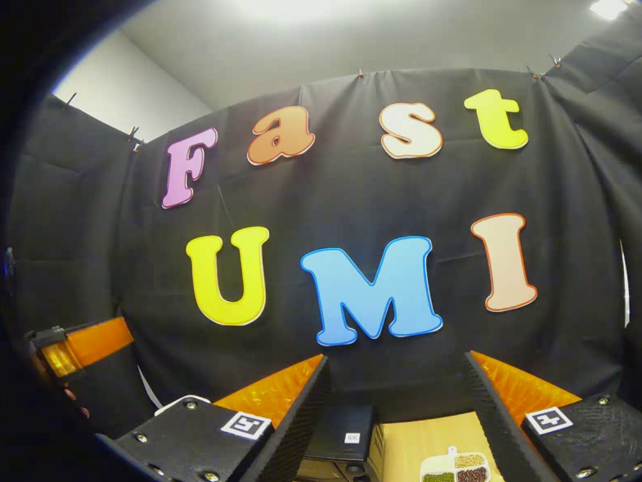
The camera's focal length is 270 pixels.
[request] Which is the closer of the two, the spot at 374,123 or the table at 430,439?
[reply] table at 430,439
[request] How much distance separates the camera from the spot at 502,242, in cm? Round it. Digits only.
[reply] 59
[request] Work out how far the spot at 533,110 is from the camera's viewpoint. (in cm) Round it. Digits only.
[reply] 61
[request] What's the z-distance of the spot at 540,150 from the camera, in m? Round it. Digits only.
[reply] 0.58
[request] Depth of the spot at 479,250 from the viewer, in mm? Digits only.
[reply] 607
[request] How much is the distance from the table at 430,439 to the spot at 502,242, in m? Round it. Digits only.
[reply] 0.67
